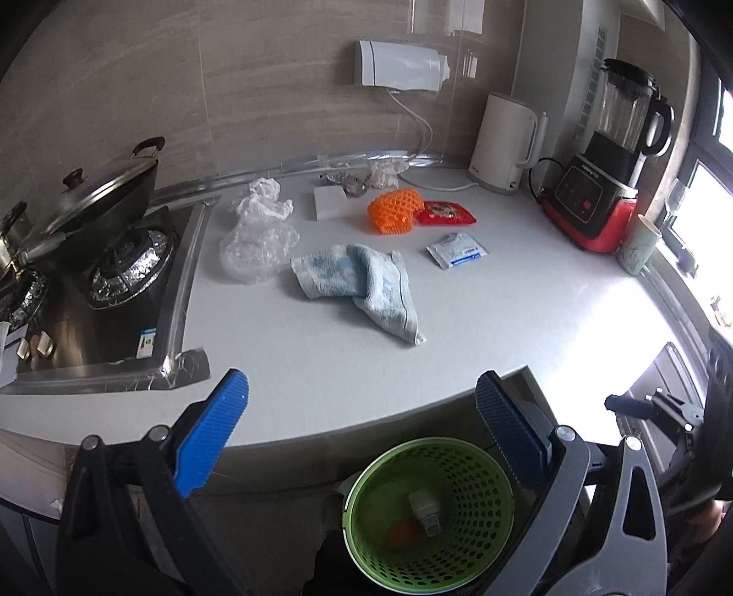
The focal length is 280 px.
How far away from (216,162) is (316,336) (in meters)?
0.508

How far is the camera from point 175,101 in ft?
1.277

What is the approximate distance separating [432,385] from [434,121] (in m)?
0.646

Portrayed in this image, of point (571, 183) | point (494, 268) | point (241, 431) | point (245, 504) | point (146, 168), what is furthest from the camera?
point (245, 504)

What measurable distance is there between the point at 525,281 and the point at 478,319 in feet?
0.454

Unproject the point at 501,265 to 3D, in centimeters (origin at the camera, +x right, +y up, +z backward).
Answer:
(23.4, 5.6, -43.0)

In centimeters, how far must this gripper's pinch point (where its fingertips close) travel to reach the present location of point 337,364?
17.7

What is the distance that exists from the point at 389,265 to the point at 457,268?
0.118 meters

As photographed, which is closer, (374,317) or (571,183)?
(374,317)

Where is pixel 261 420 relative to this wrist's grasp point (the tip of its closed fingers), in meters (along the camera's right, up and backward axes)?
(-0.101, -0.088, -0.123)

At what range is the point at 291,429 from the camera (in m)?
0.249

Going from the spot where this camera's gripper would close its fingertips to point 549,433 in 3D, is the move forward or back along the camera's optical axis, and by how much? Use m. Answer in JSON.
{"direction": "back", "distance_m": 0.067}

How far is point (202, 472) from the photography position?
0.065 meters

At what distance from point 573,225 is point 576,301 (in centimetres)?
22.8

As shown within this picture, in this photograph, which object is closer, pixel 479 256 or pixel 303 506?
pixel 479 256

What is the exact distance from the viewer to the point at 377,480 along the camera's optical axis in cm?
51.5

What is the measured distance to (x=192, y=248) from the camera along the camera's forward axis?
421 millimetres

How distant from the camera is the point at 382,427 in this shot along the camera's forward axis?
28.4 centimetres

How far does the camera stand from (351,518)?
31.1cm

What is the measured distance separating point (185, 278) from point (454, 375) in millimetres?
401

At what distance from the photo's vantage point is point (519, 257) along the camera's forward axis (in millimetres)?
448

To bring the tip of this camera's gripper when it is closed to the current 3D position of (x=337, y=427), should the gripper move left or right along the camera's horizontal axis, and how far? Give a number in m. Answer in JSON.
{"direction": "left", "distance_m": 0.023}

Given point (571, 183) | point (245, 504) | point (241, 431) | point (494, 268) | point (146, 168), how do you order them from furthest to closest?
point (245, 504), point (571, 183), point (494, 268), point (146, 168), point (241, 431)

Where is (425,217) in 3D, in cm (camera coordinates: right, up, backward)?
(11.6, 14.6, -48.8)

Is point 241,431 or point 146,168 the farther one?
point 146,168

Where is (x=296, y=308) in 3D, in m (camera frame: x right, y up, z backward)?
(-0.083, -0.012, -0.350)

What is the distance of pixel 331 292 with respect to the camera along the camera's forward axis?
0.349 m
